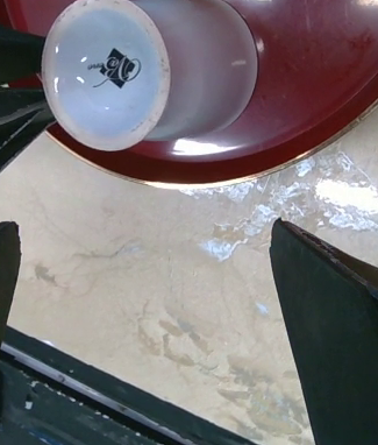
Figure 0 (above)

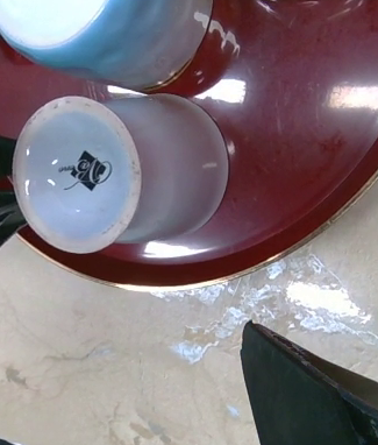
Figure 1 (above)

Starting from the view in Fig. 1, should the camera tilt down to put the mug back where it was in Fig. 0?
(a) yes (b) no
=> (a) yes
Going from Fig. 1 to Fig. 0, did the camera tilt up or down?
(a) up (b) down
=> (b) down
